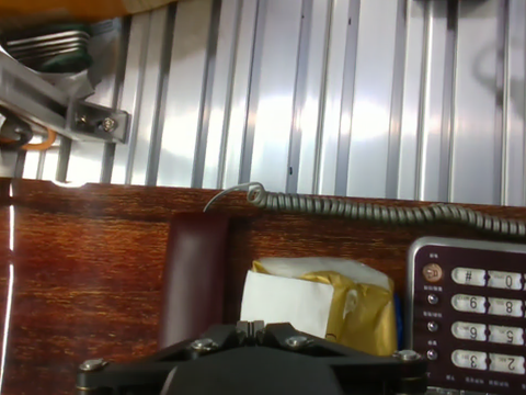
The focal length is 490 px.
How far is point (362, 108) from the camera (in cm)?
40.2
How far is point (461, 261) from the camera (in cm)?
34.4
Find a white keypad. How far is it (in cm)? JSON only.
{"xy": [467, 275], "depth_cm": 34.1}
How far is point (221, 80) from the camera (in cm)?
42.1
